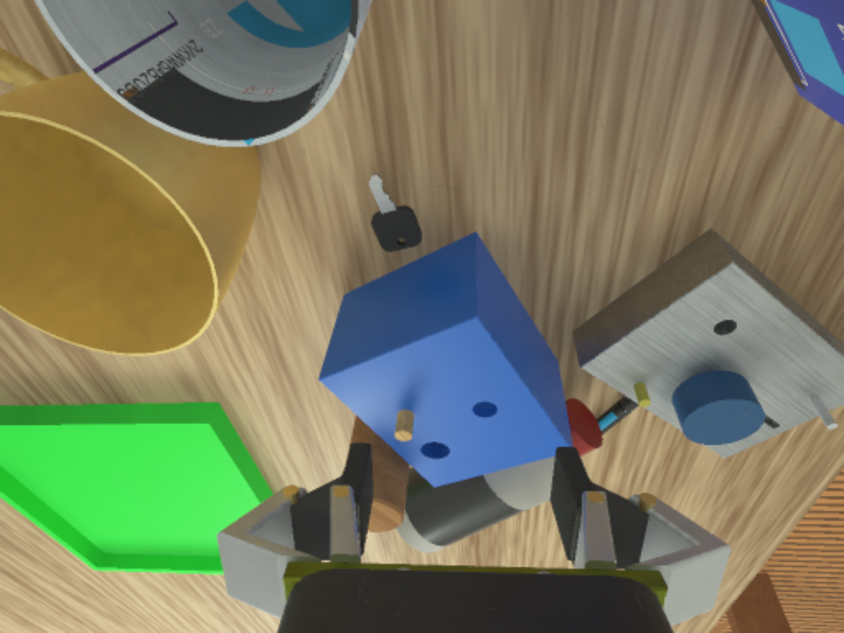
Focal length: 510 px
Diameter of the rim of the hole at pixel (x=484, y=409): 1.1 cm
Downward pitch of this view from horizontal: 48 deg
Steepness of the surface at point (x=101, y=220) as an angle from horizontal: 80 deg
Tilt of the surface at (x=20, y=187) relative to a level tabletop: 83 deg
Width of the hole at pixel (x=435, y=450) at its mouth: 1.5 cm
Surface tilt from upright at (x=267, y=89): 4 deg
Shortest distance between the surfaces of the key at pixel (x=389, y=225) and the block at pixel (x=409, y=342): 0.8 cm
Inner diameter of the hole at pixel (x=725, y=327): 1.0 cm
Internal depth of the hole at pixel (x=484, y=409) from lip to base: 0.5 cm
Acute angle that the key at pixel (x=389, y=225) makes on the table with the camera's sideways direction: 72 deg
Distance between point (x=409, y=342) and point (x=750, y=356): 16.5 cm
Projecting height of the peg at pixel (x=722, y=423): 1.8 cm
